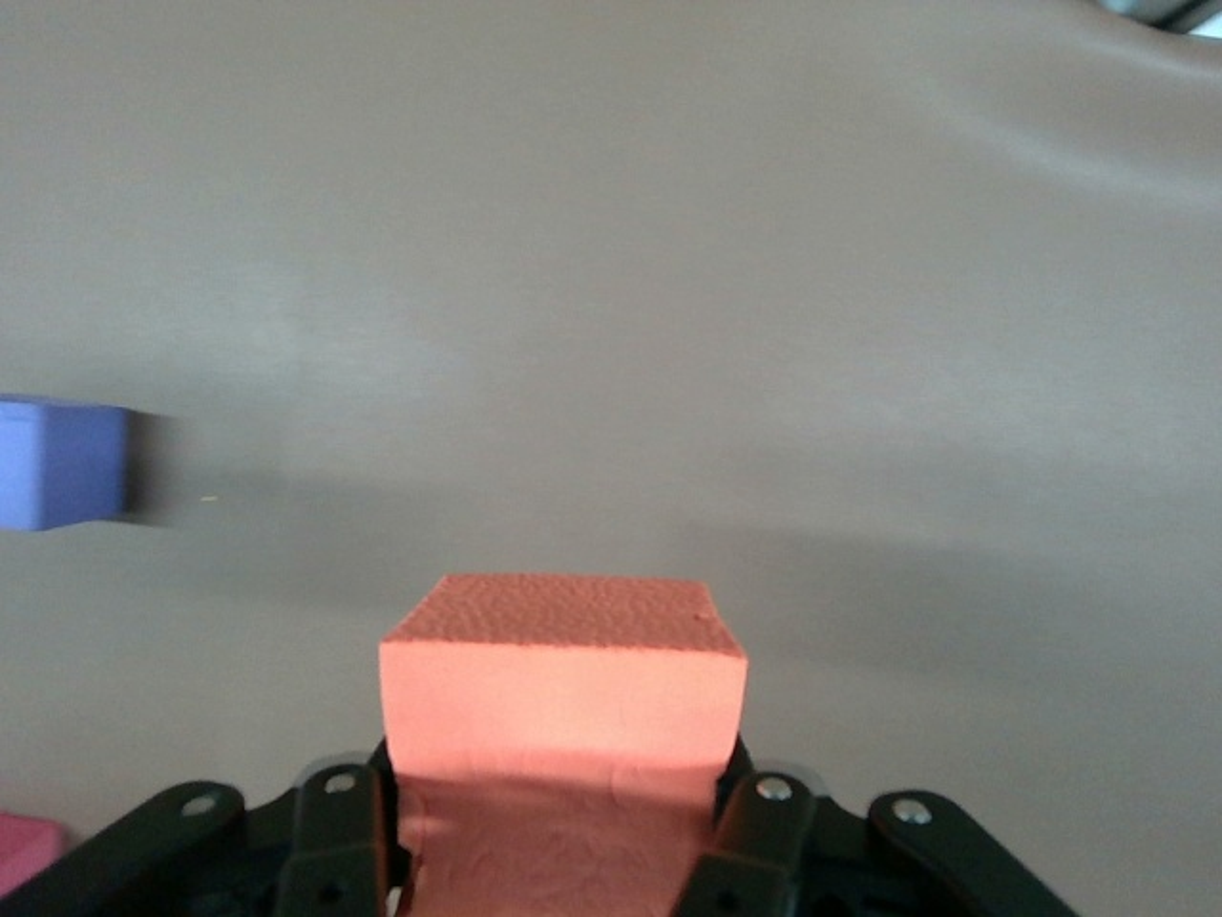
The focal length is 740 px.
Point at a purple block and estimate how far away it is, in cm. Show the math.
Position in the image: (62, 447)
Endpoints: (63, 402), (63, 524)
Span in pixels = 524 − 402 = 122 px
Real span ≈ 6.0 cm
Distance = focal length × real span / span in pixels = 740 × 6.0 / 122 = 36.4 cm
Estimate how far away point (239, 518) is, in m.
0.399
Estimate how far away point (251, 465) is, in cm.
39.6
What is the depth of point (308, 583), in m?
0.402
